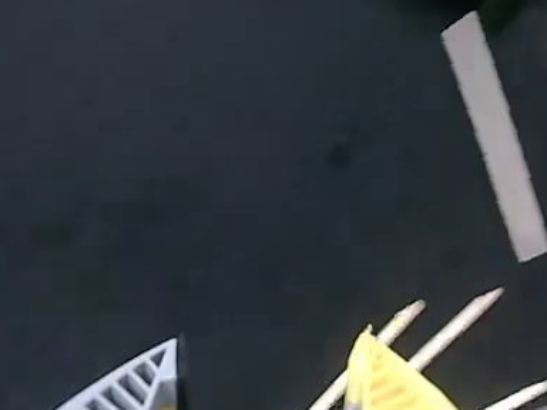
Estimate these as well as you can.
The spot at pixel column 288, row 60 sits 40.4 cm from the camera.
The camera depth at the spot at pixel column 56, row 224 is 32.9 cm.
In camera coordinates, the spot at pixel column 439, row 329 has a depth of 33.3 cm.
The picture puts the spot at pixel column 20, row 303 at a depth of 30.8 cm.
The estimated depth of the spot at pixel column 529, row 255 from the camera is 36.1 cm.
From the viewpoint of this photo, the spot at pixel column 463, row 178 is 38.0 cm away.
